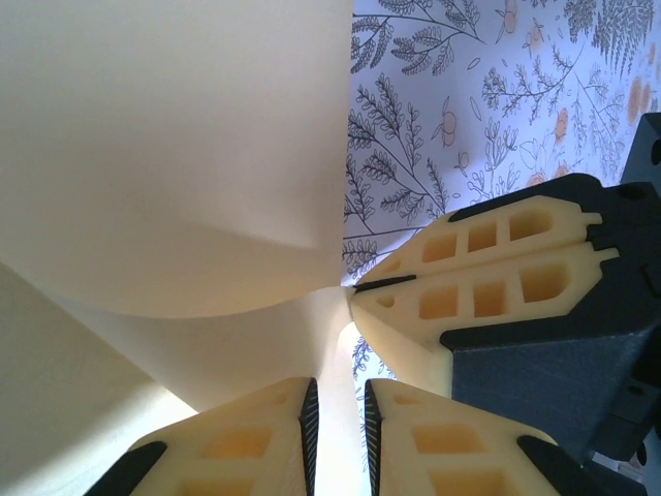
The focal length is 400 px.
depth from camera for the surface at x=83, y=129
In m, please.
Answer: about 0.078 m
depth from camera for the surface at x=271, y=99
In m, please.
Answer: about 0.106 m
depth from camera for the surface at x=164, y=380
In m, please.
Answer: about 0.097 m
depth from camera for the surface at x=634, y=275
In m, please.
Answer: about 0.076 m
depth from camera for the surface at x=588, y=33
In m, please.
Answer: about 0.254 m
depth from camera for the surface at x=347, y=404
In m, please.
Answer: about 0.150 m
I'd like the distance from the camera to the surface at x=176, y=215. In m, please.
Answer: about 0.094 m
